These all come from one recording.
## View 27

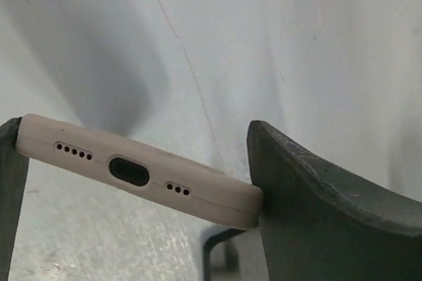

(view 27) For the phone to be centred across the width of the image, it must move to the right.
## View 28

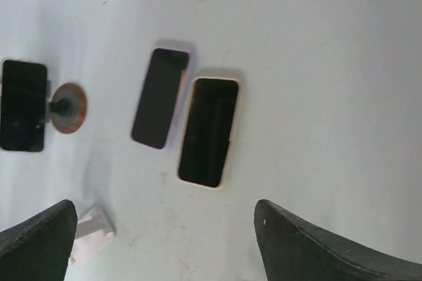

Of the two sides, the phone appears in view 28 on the left.
